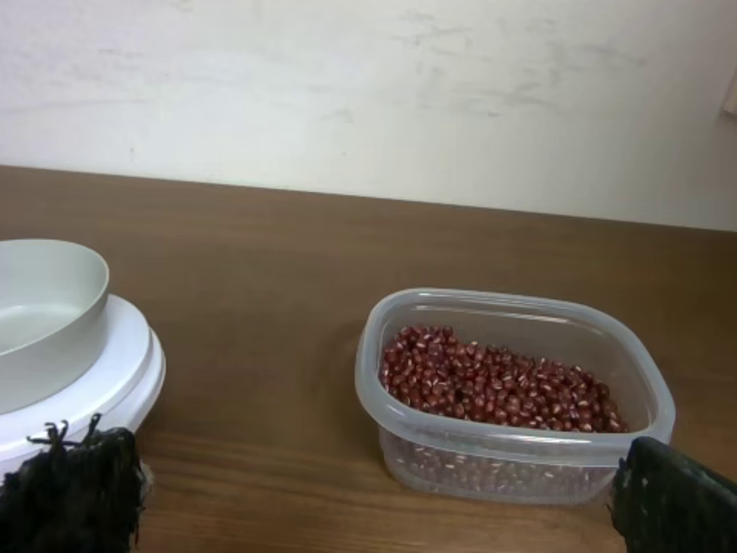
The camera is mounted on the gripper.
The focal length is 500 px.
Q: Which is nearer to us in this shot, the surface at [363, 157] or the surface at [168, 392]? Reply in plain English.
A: The surface at [168, 392], I think.
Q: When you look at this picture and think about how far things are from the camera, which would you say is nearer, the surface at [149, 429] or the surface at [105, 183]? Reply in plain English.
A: That would be the surface at [149, 429].
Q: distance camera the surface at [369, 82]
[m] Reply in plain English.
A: Approximately 0.561 m.
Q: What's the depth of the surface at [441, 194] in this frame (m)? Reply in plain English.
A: Maybe 0.621 m.
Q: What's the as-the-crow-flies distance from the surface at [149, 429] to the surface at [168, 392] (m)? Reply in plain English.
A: I'd say 0.031 m.
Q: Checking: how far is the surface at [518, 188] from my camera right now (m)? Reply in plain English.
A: It's 0.608 m away.
